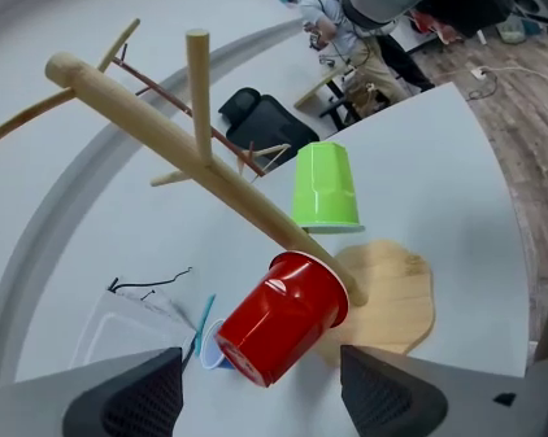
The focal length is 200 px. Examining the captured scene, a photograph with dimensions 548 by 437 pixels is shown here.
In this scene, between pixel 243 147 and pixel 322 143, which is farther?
pixel 243 147

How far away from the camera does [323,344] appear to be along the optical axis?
0.191m

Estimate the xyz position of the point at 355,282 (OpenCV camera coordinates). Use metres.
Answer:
(0.078, 0.059, 0.173)

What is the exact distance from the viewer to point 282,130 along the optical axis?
137.9 cm

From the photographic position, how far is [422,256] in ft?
0.601

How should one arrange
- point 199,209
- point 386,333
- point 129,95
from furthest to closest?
point 199,209 > point 386,333 > point 129,95

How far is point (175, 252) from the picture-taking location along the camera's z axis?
0.931 meters

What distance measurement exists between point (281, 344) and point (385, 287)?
14.8 centimetres

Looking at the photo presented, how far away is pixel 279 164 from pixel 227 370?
1.216 metres

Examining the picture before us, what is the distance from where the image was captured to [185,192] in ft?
3.388

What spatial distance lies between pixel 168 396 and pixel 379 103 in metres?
3.122

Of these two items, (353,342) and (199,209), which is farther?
(199,209)

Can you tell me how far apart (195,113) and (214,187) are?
0.136 ft

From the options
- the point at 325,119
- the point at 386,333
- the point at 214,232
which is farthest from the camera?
the point at 325,119

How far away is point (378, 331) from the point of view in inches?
6.25

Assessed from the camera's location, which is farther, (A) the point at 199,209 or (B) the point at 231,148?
(A) the point at 199,209

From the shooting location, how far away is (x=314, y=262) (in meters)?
0.128

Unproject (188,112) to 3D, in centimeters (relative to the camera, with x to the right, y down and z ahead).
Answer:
(-38.2, -50.4, 83.2)

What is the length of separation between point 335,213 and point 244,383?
0.285 m

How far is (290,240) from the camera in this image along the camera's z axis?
13.1 cm

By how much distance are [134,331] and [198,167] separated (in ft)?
1.394

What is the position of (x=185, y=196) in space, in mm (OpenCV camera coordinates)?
(-485, -131, 1027)

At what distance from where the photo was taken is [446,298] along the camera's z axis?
14.0cm
